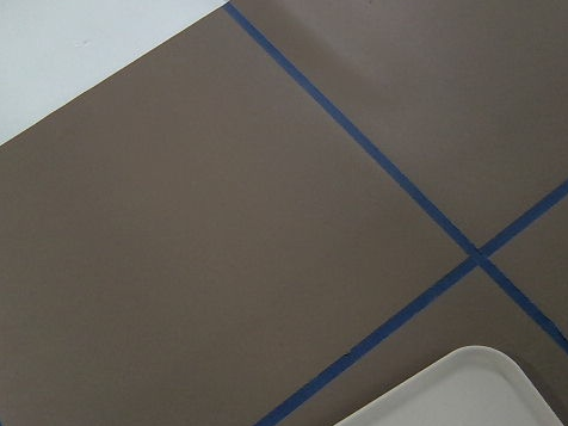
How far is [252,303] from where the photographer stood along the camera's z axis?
0.472m

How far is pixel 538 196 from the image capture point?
1.553 feet

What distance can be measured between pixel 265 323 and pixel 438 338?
0.139 meters

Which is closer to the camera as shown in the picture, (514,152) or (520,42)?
(514,152)

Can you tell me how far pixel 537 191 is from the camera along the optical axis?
0.475 meters

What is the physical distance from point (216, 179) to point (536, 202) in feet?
0.941

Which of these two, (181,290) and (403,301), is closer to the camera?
(403,301)

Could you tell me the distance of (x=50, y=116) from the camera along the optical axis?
600mm

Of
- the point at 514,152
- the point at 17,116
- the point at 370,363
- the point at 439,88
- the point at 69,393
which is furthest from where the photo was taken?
the point at 17,116

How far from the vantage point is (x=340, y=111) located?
0.544m

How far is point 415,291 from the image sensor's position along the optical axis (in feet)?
1.491

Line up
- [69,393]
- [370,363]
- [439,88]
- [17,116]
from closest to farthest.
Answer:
[370,363], [69,393], [439,88], [17,116]

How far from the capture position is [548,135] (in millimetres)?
497

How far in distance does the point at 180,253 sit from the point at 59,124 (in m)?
0.216

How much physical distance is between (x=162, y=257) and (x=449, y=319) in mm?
253

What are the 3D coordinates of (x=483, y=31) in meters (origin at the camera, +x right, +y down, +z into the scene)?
(0.202, -0.184, 0.558)

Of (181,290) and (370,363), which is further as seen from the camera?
(181,290)

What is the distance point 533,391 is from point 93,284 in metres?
0.373

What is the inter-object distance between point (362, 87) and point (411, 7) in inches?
4.55

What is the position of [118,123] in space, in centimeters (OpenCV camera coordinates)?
(-17.3, -9.4, 58.1)

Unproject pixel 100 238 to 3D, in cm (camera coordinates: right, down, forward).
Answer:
(-17.2, 2.4, 52.4)

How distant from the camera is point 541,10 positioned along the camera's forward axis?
0.559m

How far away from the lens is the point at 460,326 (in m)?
0.437
